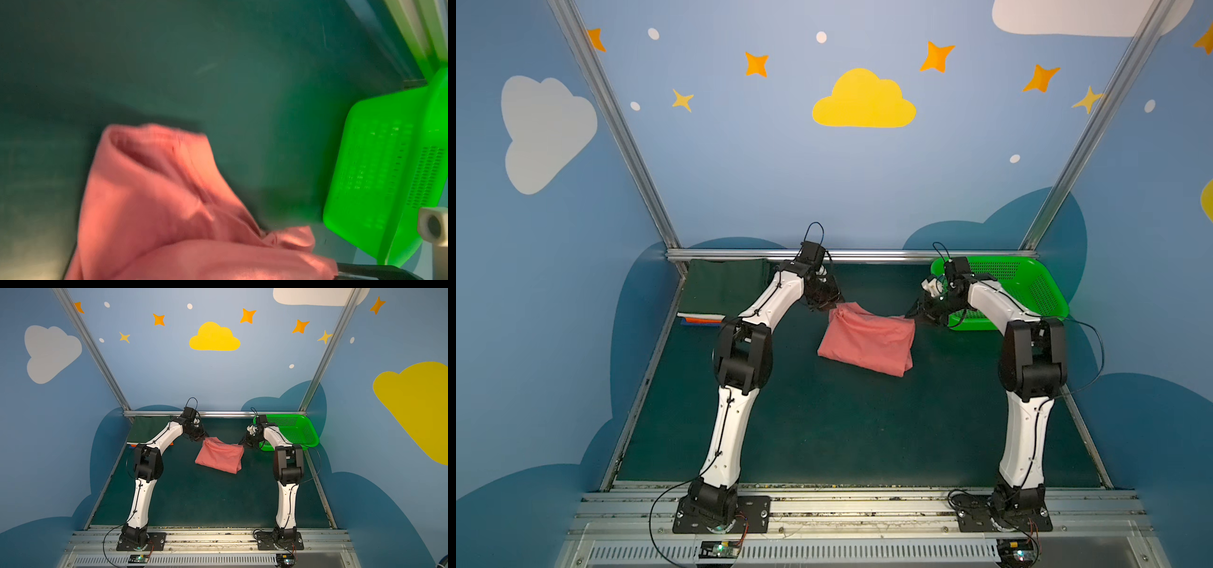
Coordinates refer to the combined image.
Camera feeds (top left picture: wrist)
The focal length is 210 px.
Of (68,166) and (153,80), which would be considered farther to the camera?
(153,80)

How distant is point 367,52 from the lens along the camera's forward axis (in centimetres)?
37.4

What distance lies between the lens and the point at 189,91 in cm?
16.9

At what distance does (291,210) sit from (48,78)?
0.303 meters

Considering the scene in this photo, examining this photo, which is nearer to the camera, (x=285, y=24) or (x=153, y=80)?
(x=153, y=80)

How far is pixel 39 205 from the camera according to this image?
0.359ft

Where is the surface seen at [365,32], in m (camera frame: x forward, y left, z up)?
(0.357, -0.201, 0.145)

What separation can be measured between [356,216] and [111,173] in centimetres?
32.5

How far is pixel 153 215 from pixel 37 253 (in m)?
0.073

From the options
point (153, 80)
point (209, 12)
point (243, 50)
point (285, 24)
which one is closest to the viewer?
point (153, 80)

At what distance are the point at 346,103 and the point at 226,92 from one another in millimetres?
246

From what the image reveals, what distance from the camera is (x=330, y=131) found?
0.342 meters

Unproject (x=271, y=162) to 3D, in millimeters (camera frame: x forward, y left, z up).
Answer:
(258, -53, -26)

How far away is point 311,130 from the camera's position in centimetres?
30.5

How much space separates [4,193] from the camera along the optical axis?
9.8 cm

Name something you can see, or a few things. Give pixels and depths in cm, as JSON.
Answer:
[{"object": "green perforated basket", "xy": [388, 165], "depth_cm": 29.1}, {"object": "pink cloth", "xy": [172, 208], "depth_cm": 15.4}]

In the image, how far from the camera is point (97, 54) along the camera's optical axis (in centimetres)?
12.3

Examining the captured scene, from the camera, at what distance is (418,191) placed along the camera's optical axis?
0.507 metres
